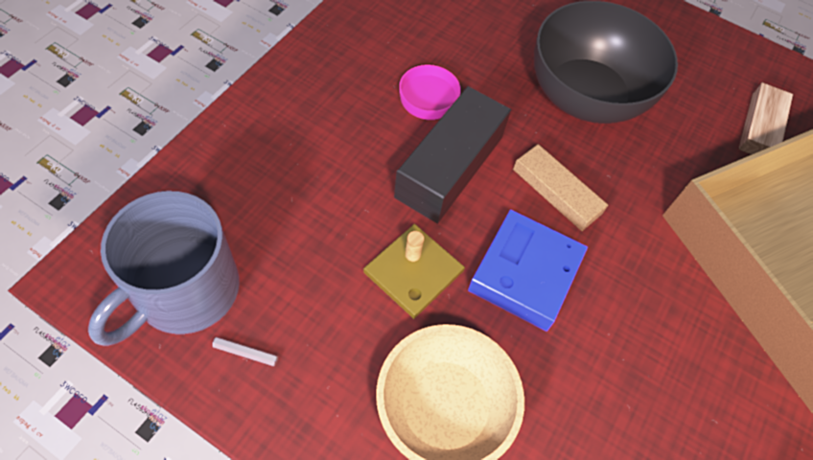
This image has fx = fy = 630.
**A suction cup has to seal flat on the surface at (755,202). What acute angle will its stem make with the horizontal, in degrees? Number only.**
90

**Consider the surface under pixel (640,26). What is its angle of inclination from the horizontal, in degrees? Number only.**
86

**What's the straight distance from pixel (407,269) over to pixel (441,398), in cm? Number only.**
11.1

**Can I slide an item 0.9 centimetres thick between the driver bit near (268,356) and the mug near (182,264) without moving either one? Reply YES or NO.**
YES

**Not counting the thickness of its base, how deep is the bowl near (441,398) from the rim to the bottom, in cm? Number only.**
2.8

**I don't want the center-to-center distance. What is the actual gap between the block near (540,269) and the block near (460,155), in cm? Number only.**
4.9

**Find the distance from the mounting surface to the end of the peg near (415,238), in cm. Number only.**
2.8

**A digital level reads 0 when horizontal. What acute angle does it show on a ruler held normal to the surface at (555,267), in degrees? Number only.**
90

